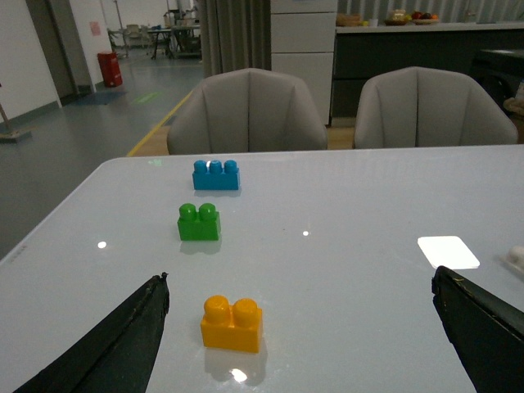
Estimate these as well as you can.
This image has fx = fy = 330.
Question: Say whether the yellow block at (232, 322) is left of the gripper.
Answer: yes

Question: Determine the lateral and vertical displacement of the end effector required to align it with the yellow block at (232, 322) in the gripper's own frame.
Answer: left: 41 mm and down: 220 mm

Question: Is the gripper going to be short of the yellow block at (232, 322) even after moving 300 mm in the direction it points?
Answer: no

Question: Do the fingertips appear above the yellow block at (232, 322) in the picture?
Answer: yes

